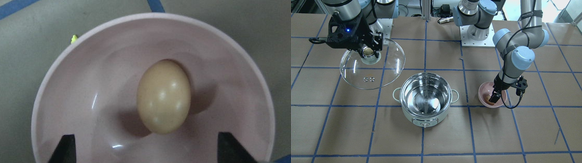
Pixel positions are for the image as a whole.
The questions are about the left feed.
Question: Let's figure out how wide the egg at (164, 96) is.
Answer: ~41 millimetres

Question: From the camera, how far is the egg at (164, 96)?
Answer: ~174 millimetres

